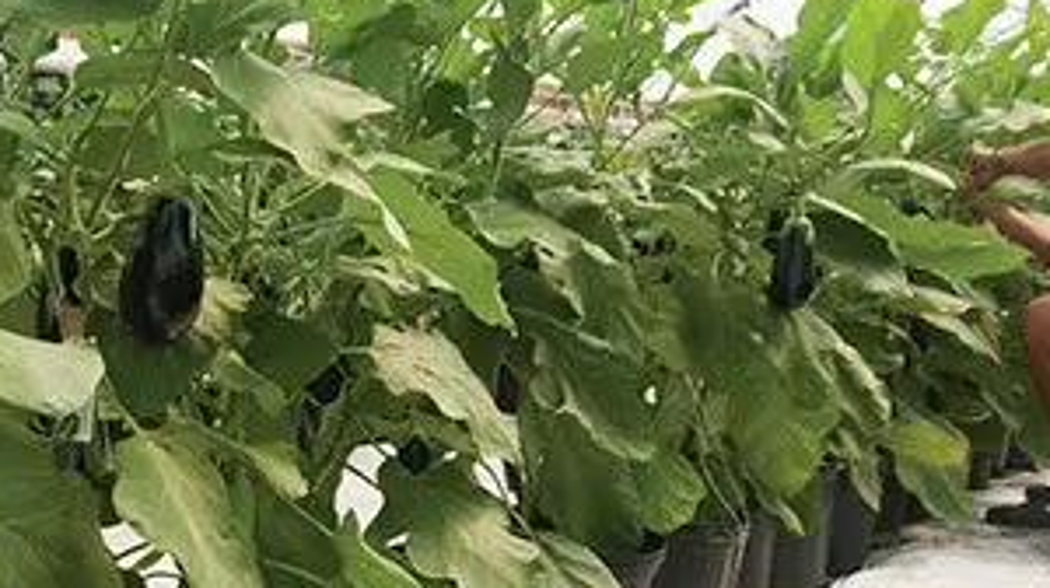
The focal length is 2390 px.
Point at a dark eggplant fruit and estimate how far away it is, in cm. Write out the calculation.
Location: (162, 274)
Opposite edges: (155, 344), (173, 197)
Size in the image = √((173 - 155)² + (344 - 197)²) = 148 px
Real size ≈ 15.0 cm
Distance from the camera = focal length × real size / size in the image = 2390 × 15.0 / 148 = 242.2 cm
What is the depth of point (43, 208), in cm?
262.0
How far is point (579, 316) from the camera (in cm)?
308.2
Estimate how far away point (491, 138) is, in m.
3.051
